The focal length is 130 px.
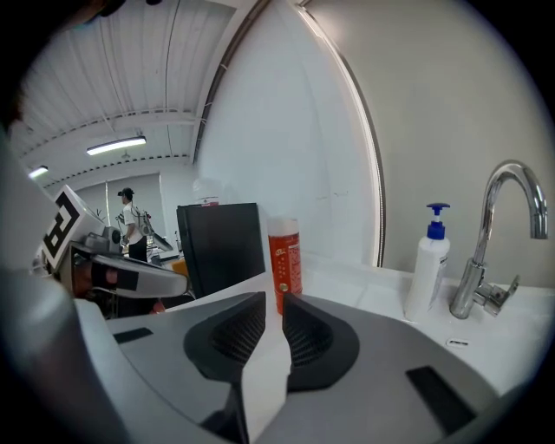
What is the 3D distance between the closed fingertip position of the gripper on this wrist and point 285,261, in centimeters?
12.1

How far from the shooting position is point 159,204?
108.71 inches

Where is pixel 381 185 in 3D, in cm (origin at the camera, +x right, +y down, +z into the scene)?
(34.9, -12.9, 35.9)

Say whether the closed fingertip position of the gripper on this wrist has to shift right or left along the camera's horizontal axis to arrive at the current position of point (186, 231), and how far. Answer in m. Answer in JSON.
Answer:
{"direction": "left", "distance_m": 0.380}

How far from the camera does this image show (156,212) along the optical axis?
2.712 meters

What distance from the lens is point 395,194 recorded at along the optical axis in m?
0.329

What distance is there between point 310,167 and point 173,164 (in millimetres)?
4099

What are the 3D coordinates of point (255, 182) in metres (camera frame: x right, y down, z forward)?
(-0.113, -0.217, 0.662)

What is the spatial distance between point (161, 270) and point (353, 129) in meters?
0.465

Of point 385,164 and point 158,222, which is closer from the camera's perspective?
point 385,164

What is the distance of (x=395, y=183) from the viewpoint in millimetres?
325

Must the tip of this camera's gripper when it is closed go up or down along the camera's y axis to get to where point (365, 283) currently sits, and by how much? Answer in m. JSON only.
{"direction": "down", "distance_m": 0.093}

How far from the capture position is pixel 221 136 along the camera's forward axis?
0.989 meters

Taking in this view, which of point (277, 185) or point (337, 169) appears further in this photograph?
point (277, 185)

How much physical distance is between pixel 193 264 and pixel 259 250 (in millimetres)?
339

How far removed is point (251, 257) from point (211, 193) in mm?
696

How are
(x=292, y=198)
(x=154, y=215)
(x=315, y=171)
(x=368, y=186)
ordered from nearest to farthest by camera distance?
(x=368, y=186), (x=315, y=171), (x=292, y=198), (x=154, y=215)

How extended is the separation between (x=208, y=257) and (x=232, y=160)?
2.215 ft

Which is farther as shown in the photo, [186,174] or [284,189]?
[186,174]

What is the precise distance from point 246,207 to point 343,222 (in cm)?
46.7

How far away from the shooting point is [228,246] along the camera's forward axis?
0.605 m

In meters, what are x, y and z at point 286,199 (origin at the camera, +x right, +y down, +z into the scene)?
(0.038, -0.098, 0.507)

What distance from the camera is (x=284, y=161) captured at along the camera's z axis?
473 mm

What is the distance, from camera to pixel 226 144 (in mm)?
907

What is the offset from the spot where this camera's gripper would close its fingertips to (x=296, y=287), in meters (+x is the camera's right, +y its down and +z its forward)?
(0.044, 0.068, 0.128)

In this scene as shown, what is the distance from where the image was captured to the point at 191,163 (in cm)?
307.9

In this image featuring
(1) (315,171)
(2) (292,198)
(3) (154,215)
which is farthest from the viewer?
(3) (154,215)
